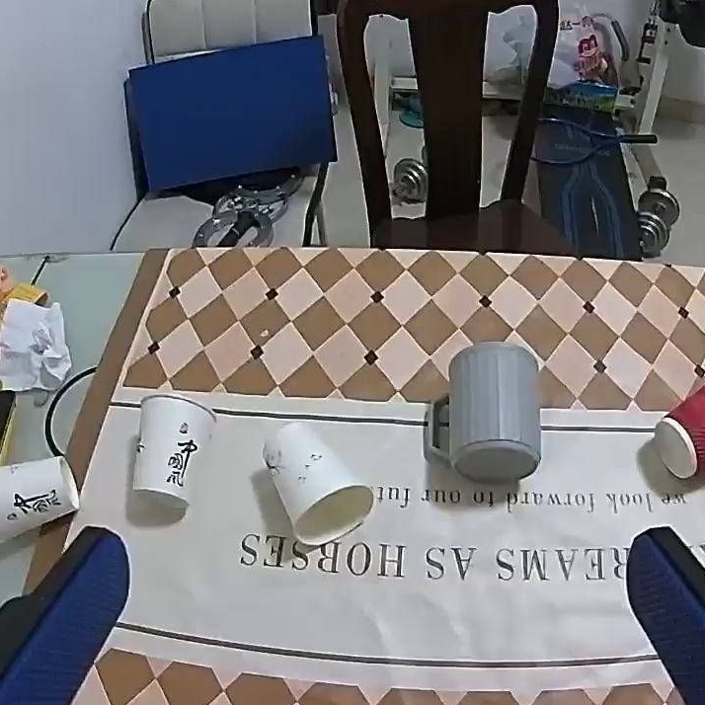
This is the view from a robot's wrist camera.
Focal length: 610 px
Prompt: If x were measured rightward from the left edge, which of the grey mug and the image centre would have the higher x, the centre or the object?
Response: The object.

Prompt: Scanning the image left to right, which of the grey mug or the white paper cup would the arm reach last?
Response: The grey mug.

